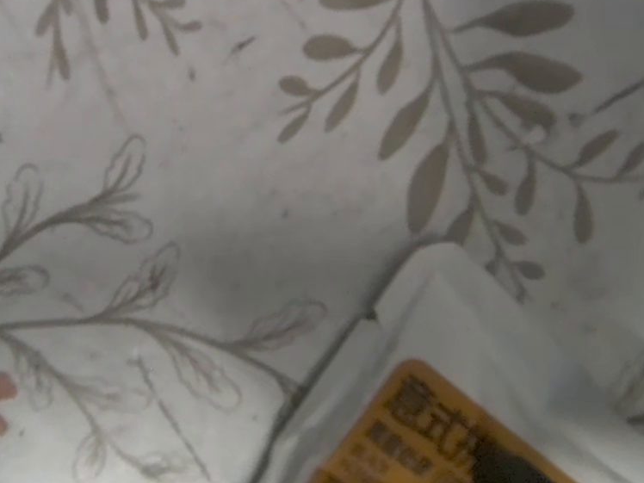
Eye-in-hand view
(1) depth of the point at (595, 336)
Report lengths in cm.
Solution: 11.6
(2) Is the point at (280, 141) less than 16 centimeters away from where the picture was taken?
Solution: yes
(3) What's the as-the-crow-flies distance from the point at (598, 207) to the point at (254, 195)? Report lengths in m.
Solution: 0.057
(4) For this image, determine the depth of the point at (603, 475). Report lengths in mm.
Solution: 120
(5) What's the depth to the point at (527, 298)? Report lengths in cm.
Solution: 11.0
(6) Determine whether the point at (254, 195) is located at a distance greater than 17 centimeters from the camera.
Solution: no
